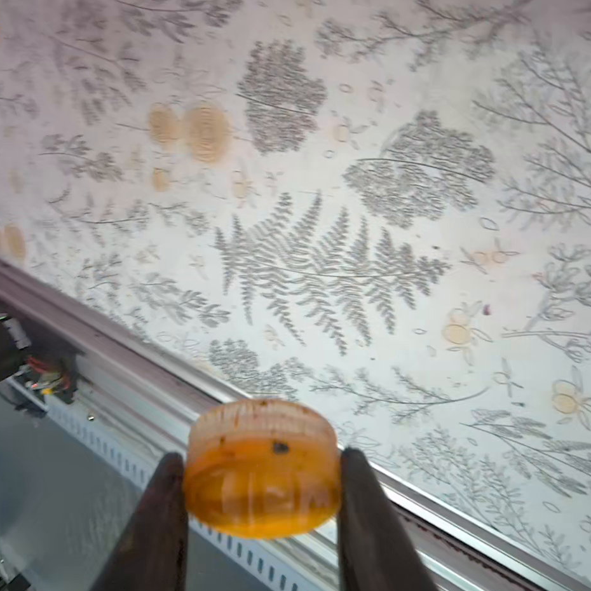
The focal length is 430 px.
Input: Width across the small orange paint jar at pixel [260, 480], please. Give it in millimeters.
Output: about 29 mm
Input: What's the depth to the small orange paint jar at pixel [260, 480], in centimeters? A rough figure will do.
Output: about 8 cm
